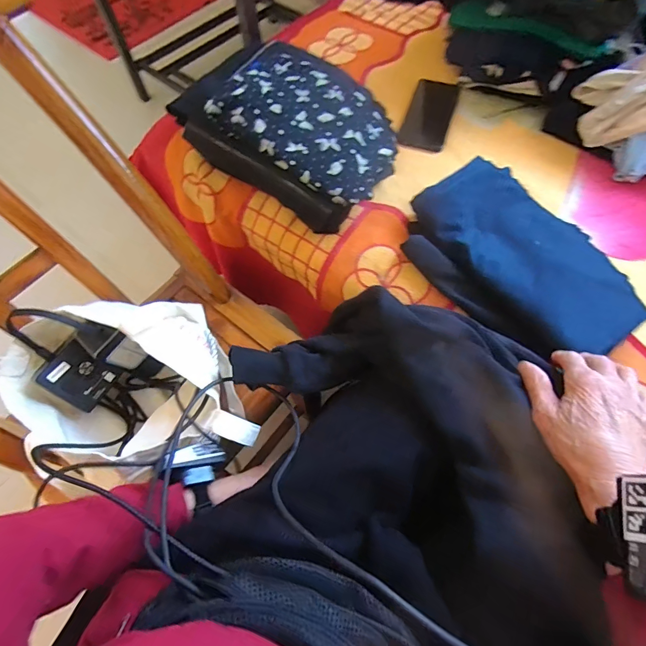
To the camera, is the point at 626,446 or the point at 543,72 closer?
the point at 626,446

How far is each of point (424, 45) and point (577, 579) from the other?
2.843 ft

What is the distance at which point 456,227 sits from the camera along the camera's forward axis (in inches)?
20.78

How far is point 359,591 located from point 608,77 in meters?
0.752

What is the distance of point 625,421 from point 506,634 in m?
0.187

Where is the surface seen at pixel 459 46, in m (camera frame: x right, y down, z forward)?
(0.244, -0.496, 0.701)

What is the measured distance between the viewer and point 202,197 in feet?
2.116

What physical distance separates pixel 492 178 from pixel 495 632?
1.681 ft

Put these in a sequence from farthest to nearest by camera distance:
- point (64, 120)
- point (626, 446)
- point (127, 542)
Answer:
point (64, 120) → point (127, 542) → point (626, 446)

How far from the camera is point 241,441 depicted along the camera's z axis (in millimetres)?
435

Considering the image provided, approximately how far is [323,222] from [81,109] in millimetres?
310

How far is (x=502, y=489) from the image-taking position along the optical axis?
1.101 feet

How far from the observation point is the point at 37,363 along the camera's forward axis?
1.708 feet

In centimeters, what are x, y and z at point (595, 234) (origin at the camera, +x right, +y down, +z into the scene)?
(40.4, -13.2, 57.9)

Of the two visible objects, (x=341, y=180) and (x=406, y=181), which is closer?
(x=341, y=180)

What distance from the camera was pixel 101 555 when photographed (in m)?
0.333

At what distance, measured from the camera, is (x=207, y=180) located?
2.116 feet

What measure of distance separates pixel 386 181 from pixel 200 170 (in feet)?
0.995

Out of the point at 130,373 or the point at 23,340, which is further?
the point at 130,373

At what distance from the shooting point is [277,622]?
26.6 cm

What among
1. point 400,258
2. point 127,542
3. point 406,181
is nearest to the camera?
point 127,542

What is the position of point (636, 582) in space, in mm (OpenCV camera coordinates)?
(180, 149, 225)

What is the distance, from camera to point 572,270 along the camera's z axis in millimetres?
485
